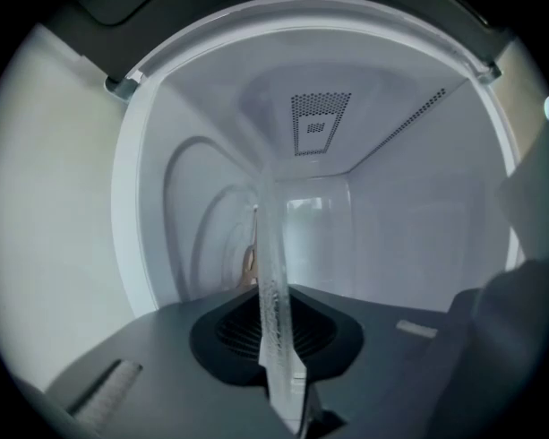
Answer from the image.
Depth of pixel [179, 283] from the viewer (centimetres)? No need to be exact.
6 centimetres
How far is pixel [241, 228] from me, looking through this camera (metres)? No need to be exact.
0.14 metres
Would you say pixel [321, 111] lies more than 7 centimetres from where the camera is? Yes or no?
yes
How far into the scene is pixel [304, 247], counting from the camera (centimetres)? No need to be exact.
29 centimetres
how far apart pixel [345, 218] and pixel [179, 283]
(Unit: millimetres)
287 millimetres
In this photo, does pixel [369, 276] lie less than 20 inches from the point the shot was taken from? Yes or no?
yes
